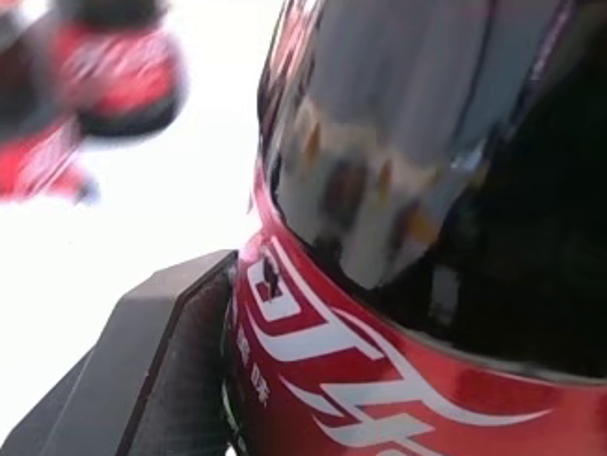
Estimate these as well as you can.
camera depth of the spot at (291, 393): 3 inches
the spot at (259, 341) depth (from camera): 3 inches
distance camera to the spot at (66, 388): 3 inches
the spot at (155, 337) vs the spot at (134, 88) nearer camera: the spot at (155, 337)
